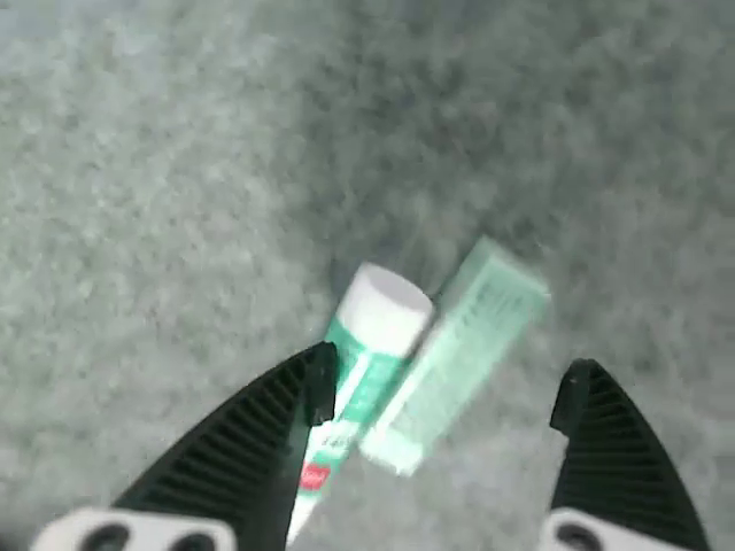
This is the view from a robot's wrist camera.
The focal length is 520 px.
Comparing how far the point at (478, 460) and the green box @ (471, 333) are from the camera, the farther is the point at (478, 460).
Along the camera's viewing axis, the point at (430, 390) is 12.4 cm out.
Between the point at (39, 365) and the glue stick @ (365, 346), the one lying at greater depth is the point at (39, 365).
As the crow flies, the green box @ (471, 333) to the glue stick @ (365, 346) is 2.5 cm.
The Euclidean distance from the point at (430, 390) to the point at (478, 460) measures 3.8 cm.
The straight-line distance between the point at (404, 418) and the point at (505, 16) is 9.5 cm.
